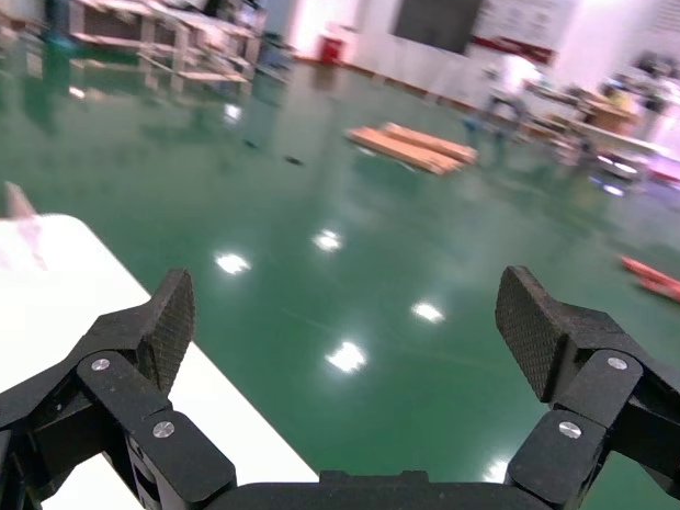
Depth reading at the spot at pixel <191, 383>?
A. 692 mm
B. 978 mm
C. 347 mm
D. 490 mm
A
What's nearer the camera in this picture, the spot at pixel <52, 246> or the spot at pixel <231, 403>?
A. the spot at pixel <231, 403>
B. the spot at pixel <52, 246>
A
is the spot at pixel <25, 339> more distant from the lens than the spot at pixel <95, 486>
A. No
B. Yes
B
